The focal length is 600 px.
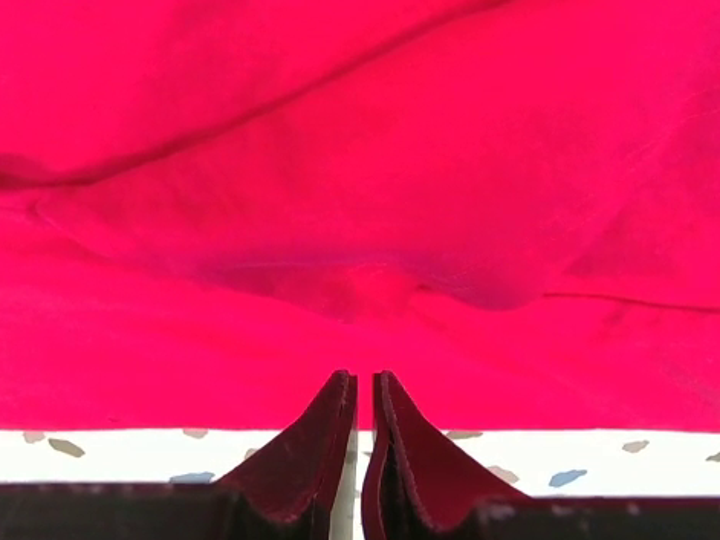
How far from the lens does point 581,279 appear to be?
173mm

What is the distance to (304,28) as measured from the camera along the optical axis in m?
0.137

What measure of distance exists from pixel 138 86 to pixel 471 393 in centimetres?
13.7

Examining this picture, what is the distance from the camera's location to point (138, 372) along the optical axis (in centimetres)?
19.5

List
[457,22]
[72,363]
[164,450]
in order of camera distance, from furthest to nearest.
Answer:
1. [164,450]
2. [72,363]
3. [457,22]

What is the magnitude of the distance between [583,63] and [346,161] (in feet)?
0.191

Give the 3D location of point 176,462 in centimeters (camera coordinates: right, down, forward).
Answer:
(-7.0, 7.4, 22.5)

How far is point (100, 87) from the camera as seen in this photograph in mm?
144

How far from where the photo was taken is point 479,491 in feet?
0.108

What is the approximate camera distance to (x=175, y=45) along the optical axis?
5.48 inches

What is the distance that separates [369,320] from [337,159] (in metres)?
0.054

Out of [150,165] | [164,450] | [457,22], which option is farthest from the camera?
[164,450]

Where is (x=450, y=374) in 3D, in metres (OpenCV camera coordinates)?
(0.030, 0.034, 0.197)

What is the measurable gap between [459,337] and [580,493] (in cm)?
10.5

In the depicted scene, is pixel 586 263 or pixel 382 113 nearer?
pixel 382 113

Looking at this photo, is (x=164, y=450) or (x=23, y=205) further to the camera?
(x=164, y=450)

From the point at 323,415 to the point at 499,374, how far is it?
104 mm

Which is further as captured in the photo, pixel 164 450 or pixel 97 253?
pixel 164 450

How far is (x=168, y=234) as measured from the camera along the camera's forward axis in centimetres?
15.9

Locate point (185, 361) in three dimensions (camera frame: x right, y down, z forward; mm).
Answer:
(-56, 30, 193)

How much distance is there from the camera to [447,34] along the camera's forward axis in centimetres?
13.5

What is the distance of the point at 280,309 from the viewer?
182 millimetres

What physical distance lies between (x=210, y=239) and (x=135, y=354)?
57 millimetres
